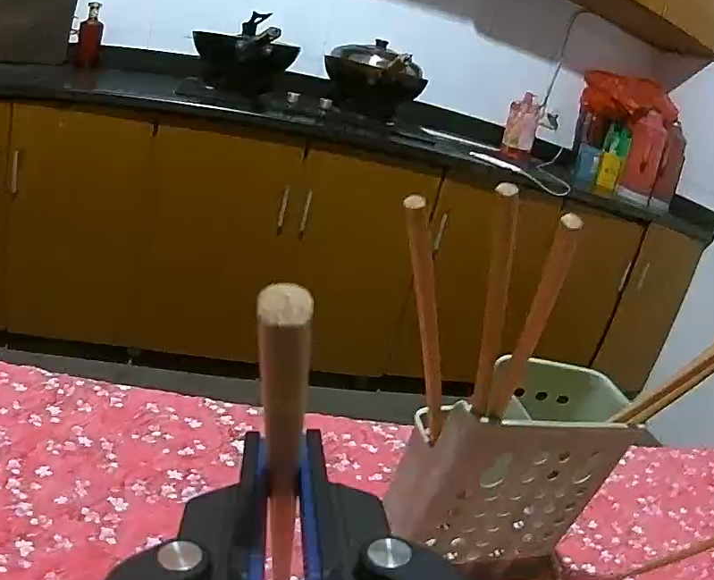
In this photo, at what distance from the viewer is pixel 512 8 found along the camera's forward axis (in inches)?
73.54

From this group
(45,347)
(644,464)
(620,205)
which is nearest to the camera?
(644,464)

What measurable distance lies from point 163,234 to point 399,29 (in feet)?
3.72

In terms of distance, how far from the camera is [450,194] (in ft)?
4.89

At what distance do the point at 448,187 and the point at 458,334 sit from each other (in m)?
0.47

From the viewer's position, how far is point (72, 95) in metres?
1.14

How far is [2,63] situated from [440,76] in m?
1.55

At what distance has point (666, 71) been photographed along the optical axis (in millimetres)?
2049

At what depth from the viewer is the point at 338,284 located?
1.52 m

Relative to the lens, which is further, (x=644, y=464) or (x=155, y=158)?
(x=155, y=158)

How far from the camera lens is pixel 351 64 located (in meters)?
1.52

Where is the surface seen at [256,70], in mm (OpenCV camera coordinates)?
(-263, -614, 1425)

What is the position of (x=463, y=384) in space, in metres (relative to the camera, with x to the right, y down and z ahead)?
(0.358, 0.310, 1.787)

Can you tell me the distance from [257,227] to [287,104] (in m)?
0.37

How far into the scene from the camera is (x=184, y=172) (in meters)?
1.29

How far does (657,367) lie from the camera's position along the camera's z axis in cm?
198.9

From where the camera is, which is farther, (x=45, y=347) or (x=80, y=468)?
(x=45, y=347)

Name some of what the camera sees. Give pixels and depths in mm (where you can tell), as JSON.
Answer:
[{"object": "wooden chopstick", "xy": [281, 383]}, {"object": "perforated holder", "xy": [508, 482], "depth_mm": 283}]
